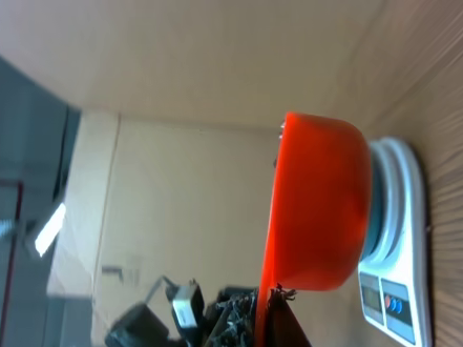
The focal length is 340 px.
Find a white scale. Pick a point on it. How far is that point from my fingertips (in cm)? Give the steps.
Where the fingertips would meet: pixel (266, 312), depth ≈ 9.5 cm
White scale: pixel (392, 264), depth ≈ 35.4 cm
Ahead = object depth − fingertip depth = 35.4 − 9.5 = 25.9 cm
Right of the fingertips ≈ 13.1 cm
Down from the fingertips ≈ 4.5 cm
Straight-line distance = √(ahead² + right² + down²) = √(25.9² + 13.1² + 4.5²) = 29.4 cm
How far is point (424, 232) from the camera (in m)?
0.324
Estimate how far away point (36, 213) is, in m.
3.241
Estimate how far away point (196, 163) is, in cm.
119.6
